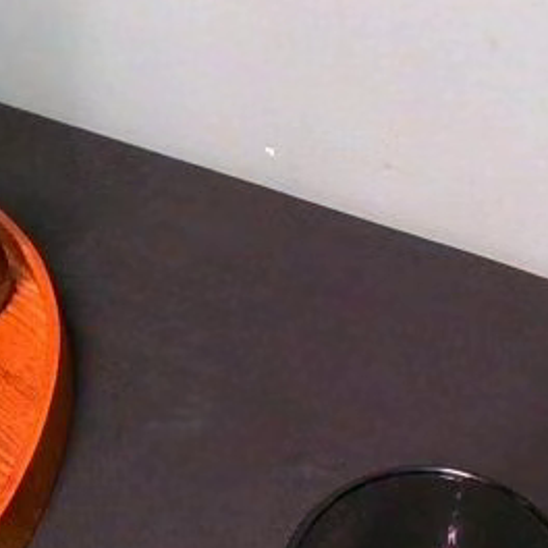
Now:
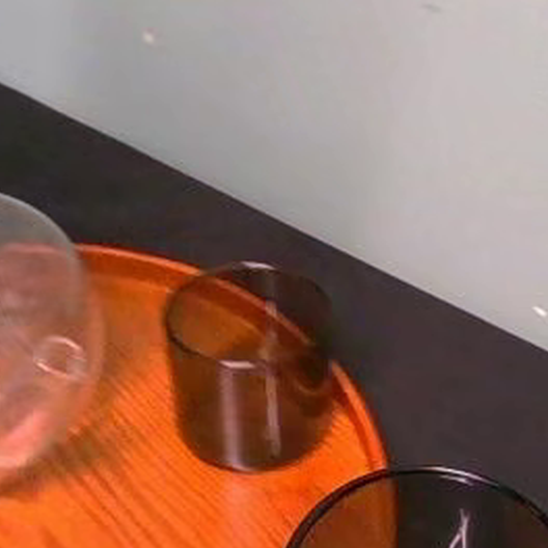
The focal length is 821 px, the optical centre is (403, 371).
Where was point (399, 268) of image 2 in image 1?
[121, 130]
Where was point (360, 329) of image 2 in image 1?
[67, 195]
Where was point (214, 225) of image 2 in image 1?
out of view
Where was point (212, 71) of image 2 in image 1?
out of view
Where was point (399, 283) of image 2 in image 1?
[119, 144]
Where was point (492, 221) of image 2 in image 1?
[194, 53]
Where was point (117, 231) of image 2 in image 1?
out of view
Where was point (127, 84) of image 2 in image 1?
out of view
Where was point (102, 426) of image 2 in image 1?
out of view
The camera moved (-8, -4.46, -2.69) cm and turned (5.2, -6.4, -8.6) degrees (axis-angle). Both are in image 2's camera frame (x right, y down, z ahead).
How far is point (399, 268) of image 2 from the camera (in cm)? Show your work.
Match in image 1: (121, 130)
Lens distortion: small
With the camera's turn undone = (121, 130) rotated by (-5.2, 6.4, 8.6) degrees = (256, 184)
Shift in x = 256 - 399 = -143 px
Pixels from centre = 256 - 403 = -147 px
Depth = (focal length * move right - pixels from centre * move ahead) / shift = (821 * (-8) - (-147) * (-2.69)) / (-143) = (-6568 - 395.43) / (-143) = -6963.43 / (-143) = 48.7 cm
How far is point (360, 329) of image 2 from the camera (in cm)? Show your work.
Match in image 1: (67, 195)
Lens distortion: small
With the camera's turn undone = (67, 195) rotated by (-5.2, 6.4, 8.6) degrees = (197, 238)
Shift in x = 197 - 360 = -163 px
Pixels from centre = 197 - 403 = -206 px
Depth = (focal length * move right - pixels from centre * move ahead) / shift = (821 * (-8) - (-206) * (-2.69)) / (-163) = (-6568 - 554.14) / (-163) = -7122.14 / (-163) = 43.7 cm
